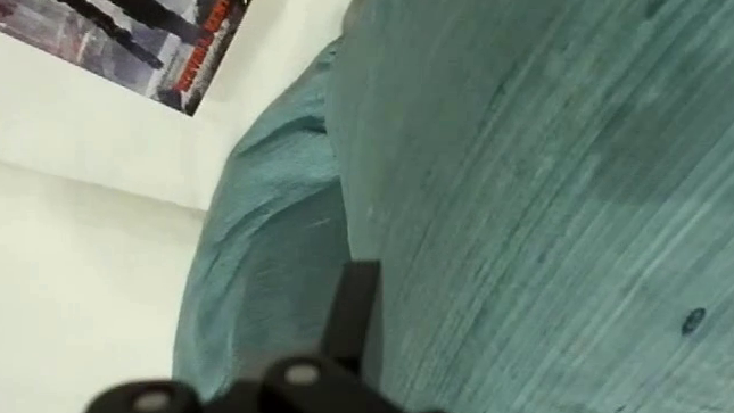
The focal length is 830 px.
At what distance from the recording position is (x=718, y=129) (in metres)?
0.178

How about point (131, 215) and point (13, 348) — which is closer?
point (131, 215)

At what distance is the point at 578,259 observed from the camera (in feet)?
0.698

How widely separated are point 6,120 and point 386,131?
376mm

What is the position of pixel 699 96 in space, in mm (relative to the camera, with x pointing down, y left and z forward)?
(-24, -74, 179)

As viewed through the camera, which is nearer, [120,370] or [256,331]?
[256,331]

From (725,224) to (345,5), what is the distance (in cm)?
35.3

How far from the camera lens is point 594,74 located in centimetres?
20.0

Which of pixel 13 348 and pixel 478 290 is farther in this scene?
pixel 13 348

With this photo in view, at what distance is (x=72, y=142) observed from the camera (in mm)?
600

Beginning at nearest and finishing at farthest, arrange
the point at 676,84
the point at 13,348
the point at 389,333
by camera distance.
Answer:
the point at 676,84 < the point at 389,333 < the point at 13,348

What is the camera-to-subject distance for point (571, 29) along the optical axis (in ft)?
0.682

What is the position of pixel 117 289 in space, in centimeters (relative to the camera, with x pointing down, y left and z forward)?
(6.7, 19.9, 69.5)

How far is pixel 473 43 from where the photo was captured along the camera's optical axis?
25.1cm

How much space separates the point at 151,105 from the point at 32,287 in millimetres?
225

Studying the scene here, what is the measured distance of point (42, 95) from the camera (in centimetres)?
57.3

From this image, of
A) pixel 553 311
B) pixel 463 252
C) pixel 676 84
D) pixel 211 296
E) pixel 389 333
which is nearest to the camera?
pixel 676 84

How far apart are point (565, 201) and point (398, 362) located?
9.9 centimetres

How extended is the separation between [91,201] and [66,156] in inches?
1.72

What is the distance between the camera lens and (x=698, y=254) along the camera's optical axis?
0.195 metres

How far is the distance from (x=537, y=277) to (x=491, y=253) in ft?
0.057

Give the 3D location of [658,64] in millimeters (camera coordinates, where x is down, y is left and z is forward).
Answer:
(-33, -67, 186)

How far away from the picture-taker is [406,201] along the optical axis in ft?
0.925
